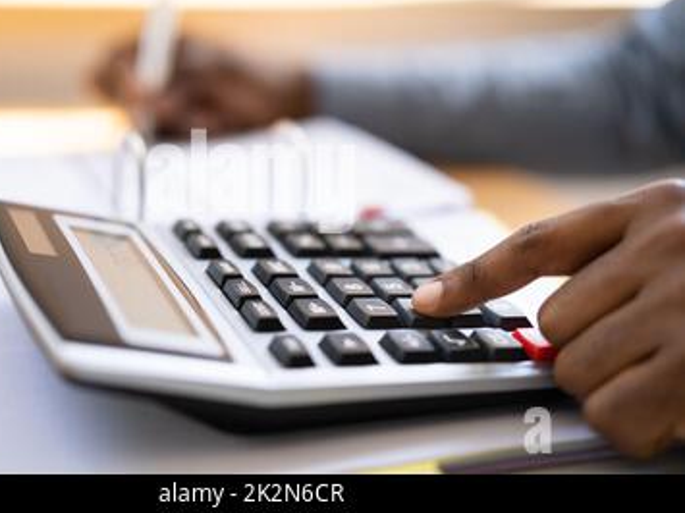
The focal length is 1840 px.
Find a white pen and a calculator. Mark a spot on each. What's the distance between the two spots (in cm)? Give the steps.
White pen: pixel (157, 45), depth ≈ 108.4 cm
Calculator: pixel (257, 317), depth ≈ 63.6 cm
Offset across the image ≈ 14.5 cm
Depth offset = 108.4 - 63.6 = 44.8 cm
Distance = √(offset across the image² + depth offset²) = √(14.5² + 44.8²) = 47.1 cm
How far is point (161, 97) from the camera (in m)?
1.06
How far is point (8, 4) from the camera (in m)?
1.25
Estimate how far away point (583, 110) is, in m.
1.08
